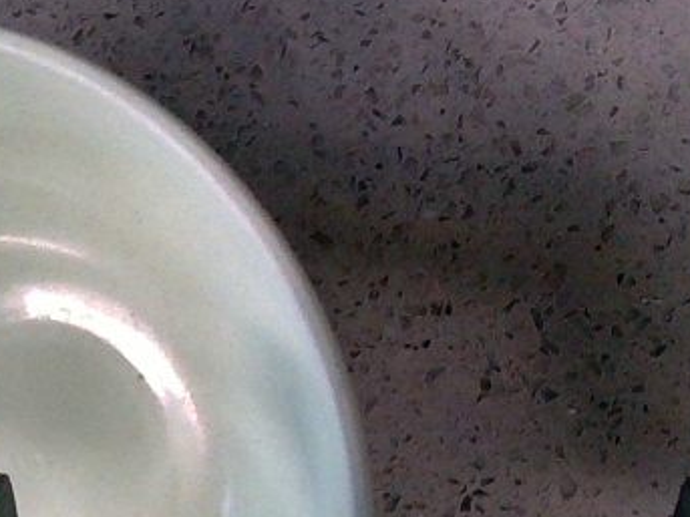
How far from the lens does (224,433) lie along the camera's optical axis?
0.480 ft

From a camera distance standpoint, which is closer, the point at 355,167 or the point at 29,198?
the point at 29,198

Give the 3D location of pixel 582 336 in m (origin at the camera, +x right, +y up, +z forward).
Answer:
(0.042, -0.014, 0.148)

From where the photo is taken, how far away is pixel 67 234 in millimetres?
141

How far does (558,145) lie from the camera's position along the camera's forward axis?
5.97 inches

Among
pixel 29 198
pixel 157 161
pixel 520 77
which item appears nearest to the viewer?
pixel 157 161

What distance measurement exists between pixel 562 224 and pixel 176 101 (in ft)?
0.251

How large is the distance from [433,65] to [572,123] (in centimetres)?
2.7

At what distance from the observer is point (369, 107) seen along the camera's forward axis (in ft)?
0.506

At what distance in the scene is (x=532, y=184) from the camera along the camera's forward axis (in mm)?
151

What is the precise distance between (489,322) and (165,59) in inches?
3.17

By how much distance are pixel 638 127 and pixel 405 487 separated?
7.8 cm

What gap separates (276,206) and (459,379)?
0.155 feet

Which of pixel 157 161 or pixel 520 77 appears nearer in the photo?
pixel 157 161

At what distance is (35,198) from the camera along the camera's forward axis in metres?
0.132

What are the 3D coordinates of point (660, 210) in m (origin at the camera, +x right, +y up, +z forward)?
(0.056, 0.008, 0.150)

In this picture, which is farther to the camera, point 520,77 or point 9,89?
point 520,77

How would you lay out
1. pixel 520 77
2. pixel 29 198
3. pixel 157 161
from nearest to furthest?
pixel 157 161
pixel 29 198
pixel 520 77

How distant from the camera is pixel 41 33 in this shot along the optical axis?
0.525 ft

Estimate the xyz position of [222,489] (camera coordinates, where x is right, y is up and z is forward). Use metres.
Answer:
(-0.023, -0.043, 0.146)

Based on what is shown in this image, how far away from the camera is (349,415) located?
89 millimetres

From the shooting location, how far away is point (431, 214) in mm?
152
